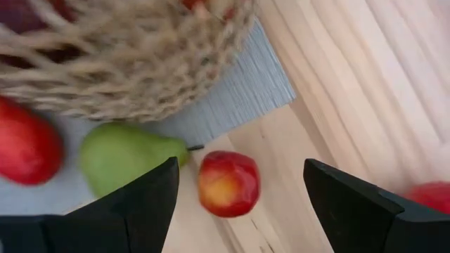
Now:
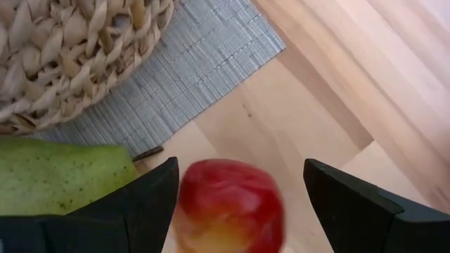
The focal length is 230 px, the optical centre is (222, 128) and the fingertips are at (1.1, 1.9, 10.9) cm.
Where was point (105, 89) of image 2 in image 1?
[182, 106]
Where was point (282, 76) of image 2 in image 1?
[289, 116]
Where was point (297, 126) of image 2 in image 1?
[292, 151]
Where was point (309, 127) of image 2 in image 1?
[299, 153]
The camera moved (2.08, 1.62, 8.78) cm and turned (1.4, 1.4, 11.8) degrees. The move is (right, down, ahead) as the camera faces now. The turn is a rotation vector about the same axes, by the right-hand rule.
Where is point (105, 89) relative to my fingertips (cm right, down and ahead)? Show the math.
Same point in image 1: (182, 106)
Lens distortion: small
Without the rotation = (182, 106) rotated by (-1.4, -1.4, -11.8) degrees = (173, 121)
Shift in x = 173 - 105 = 68 px
Pixels from centre = 173 - 222 = -49 px
Depth = (focal length · move right - pixels from centre · move ahead) / shift = (230 · 2.08 - (-49) · 8.78) / 68 = (478.4 - (-430.22)) / 68 = 908.62 / 68 = 13.4 cm
Right of the camera = (x - centre x) · depth / focal length = (105 - 222) · 13.4 / 230 = -6.8 cm
Down from the camera = (y - centre y) · depth / focal length = (89 - 128) · 13.4 / 230 = -2.3 cm
Offset = (right, down, depth) - fingertips = (-6.8, -2.3, 13.4) - (1.1, 1.9, 10.9) = (-7.9, -4.2, 2.5) cm
Between the fingers? no
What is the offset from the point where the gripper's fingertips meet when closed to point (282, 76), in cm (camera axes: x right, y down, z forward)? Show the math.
Same point in image 1: (289, 116)
Lens distortion: small
Without the rotation = (289, 116) rotated by (-1.4, -1.4, -11.8) degrees = (280, 109)
Shift in y = 109 - 76 = 33 px
Pixels from centre = 109 - 128 = -19 px
Depth = (focal length · move down - pixels from centre · move ahead) / shift = (230 · 1.62 - (-19) · 8.78) / 33 = (372.6 - (-166.82)) / 33 = 539.42 / 33 = 16.3 cm
Right of the camera = (x - centre x) · depth / focal length = (282 - 222) · 16.3 / 230 = 4.3 cm
Down from the camera = (y - centre y) · depth / focal length = (76 - 128) · 16.3 / 230 = -3.7 cm
Offset = (right, down, depth) - fingertips = (4.3, -3.7, 16.3) - (1.1, 1.9, 10.9) = (3.2, -5.6, 5.4) cm
Between the fingers? no
